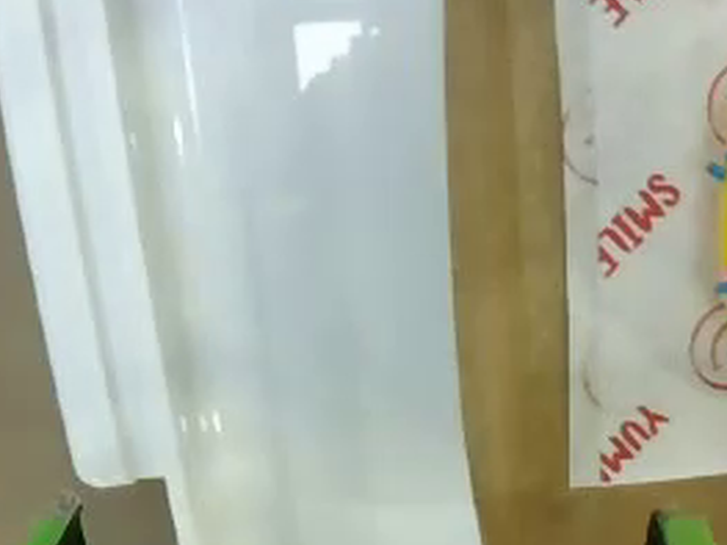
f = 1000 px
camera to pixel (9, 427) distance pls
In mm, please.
199 millimeters
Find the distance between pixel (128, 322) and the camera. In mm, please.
166 millimeters
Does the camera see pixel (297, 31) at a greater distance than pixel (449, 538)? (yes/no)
no
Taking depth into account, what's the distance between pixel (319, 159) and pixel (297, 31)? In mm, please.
22 millimeters
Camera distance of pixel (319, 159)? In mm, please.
171 millimeters
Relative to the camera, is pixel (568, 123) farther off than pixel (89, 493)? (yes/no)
no
